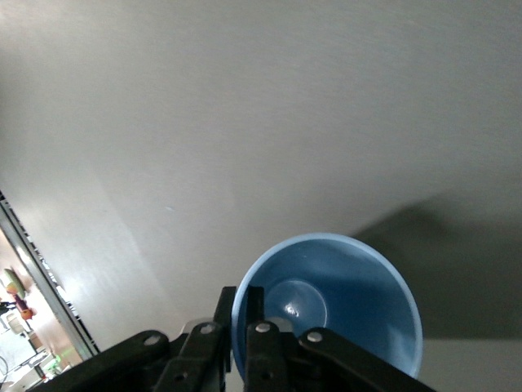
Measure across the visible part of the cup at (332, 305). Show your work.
Real span ≈ 8.2 cm
Edge pixels: (233, 306), (416, 305)
Span in pixels = sqrt((416 - 233)^2 + (306 - 305)^2) = 183 px
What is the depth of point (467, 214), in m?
0.151
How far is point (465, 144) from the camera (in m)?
0.140
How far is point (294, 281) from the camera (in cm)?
21.0
